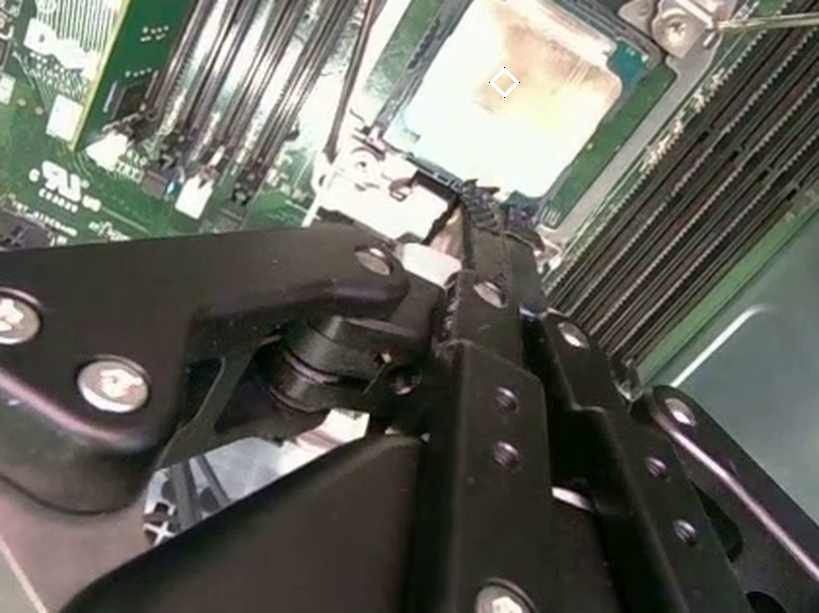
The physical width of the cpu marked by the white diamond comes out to 4.3 centimeters.
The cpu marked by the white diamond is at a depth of 18.7 centimeters.
